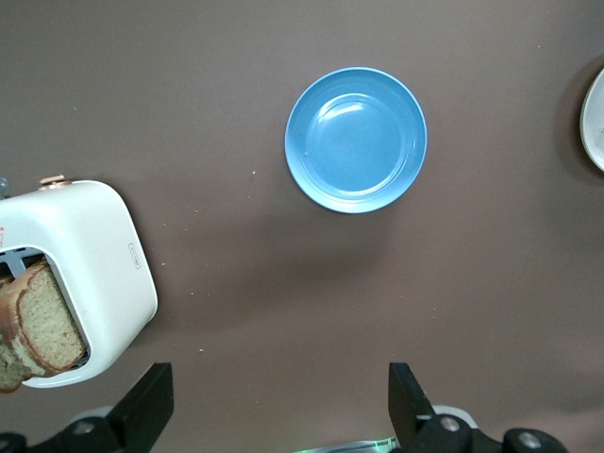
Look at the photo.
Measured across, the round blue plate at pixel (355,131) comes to 0.195 meters.
